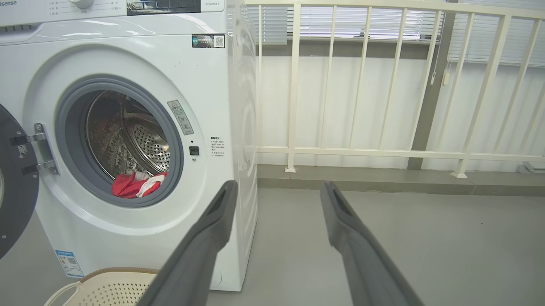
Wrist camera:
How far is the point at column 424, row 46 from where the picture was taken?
Estimated at 124 cm.

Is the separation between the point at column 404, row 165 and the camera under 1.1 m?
no

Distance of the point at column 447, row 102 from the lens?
123 cm from the camera.

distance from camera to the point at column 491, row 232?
The depth is 91 cm.

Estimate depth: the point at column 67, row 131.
It's about 49 cm away.

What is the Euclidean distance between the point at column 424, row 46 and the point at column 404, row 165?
About 77 cm apart.

